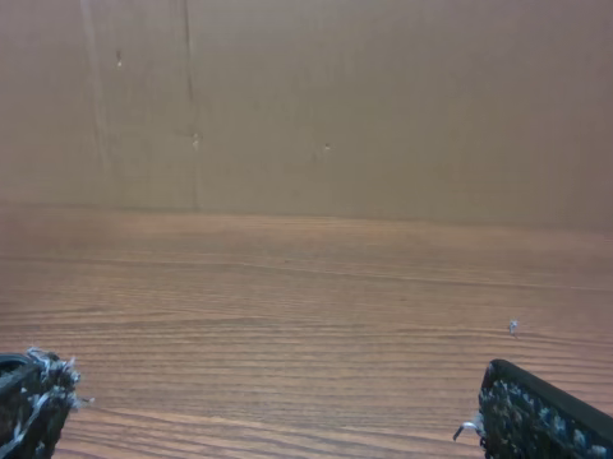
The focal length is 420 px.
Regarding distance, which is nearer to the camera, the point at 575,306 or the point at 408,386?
the point at 408,386

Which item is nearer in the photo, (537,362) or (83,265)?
(537,362)

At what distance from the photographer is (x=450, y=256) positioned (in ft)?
1.79

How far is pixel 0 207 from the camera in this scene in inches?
24.98

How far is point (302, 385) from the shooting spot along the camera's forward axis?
1.095ft

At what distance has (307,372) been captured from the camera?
0.35 meters

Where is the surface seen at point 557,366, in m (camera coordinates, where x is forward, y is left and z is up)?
(0.370, -0.216, -0.119)

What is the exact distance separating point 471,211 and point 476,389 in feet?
1.16

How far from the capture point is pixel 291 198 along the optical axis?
24.99 inches

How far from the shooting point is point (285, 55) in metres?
0.55

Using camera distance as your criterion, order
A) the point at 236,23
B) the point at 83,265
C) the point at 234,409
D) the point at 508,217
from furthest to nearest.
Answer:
1. the point at 508,217
2. the point at 236,23
3. the point at 83,265
4. the point at 234,409

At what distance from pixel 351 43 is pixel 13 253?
514 millimetres

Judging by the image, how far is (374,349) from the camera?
1.239 ft

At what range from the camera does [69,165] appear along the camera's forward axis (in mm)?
620

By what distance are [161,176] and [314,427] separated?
45.7cm

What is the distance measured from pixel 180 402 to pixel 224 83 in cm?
42.2

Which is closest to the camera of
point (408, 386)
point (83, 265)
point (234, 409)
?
point (234, 409)

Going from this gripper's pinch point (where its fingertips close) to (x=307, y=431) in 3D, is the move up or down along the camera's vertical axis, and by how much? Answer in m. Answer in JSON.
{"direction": "down", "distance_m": 0.110}

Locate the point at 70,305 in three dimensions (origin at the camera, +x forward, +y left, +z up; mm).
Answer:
(415, 245, -79)

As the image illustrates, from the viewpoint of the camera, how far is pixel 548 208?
633 mm

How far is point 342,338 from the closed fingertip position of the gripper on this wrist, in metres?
0.30

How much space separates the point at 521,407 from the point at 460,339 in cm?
33.4

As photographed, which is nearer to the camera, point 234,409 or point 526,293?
point 234,409

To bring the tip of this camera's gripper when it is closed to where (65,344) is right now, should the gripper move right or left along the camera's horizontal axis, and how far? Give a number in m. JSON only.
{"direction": "left", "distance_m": 0.213}

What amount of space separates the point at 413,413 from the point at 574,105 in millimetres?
483

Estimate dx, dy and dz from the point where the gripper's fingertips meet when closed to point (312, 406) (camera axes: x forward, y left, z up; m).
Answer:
(0.221, -0.010, -0.100)

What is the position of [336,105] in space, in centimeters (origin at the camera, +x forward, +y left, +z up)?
(57.6, -4.1, 17.2)
